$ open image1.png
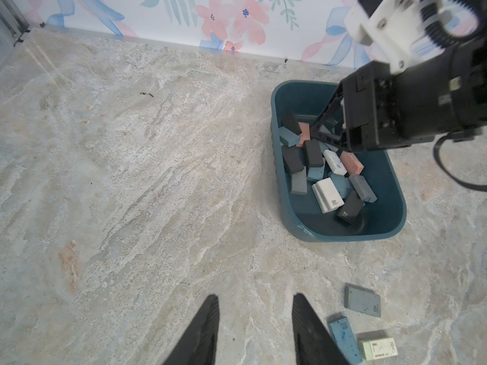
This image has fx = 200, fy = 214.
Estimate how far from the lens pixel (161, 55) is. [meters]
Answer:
0.418 m.
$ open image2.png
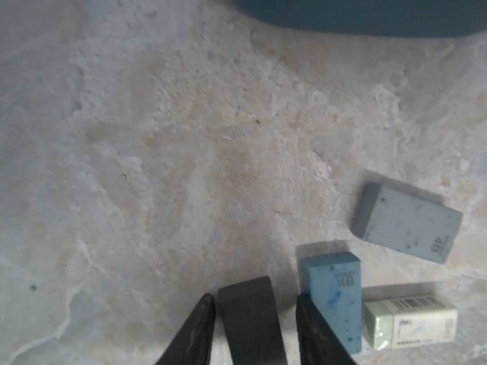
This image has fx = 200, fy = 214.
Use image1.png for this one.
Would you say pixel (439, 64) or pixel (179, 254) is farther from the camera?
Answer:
Pixel (179, 254).
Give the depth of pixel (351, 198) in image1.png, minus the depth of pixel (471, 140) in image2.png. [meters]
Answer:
0.202 m.
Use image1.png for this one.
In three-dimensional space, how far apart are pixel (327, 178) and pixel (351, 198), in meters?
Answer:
0.044 m.
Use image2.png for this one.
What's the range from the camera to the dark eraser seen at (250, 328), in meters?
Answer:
0.090 m.
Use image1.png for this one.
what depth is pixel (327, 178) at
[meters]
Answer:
0.306 m.
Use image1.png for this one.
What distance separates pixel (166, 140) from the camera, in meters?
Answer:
0.338 m.
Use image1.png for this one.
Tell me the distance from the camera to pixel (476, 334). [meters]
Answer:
0.253 m.
